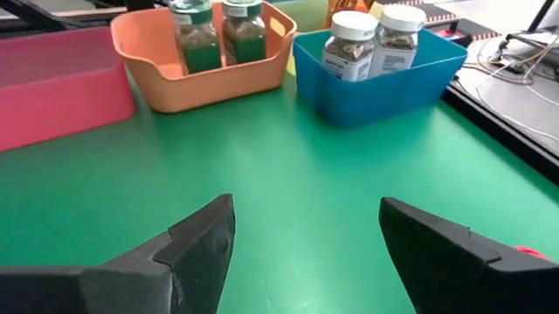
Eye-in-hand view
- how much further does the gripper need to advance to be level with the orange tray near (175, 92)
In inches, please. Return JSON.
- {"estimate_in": 8.8}
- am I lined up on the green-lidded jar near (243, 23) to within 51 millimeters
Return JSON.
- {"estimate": false}
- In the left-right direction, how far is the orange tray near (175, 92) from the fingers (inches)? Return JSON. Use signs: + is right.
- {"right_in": -5.1}
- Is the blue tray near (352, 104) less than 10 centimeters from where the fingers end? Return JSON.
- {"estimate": false}
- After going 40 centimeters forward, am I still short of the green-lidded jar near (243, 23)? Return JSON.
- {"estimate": false}
